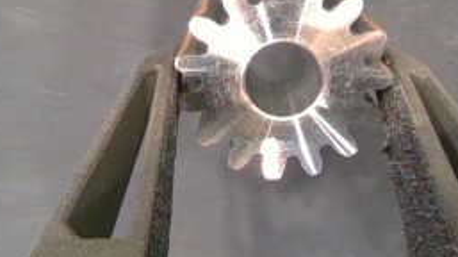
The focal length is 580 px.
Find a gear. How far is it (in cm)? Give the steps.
Position in the image: (259, 91)
Opposite edges: (189, 22), (373, 120)
Size in the image = √((373 − 189)² + (120 − 22)²) = 208 px
Real size ≈ 4.1 cm
Depth = focal length × real size / size in the image = 580 × 4.1 / 208 = 11.4 cm
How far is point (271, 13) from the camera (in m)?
0.109
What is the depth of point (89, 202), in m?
0.085
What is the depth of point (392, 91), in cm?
10.8
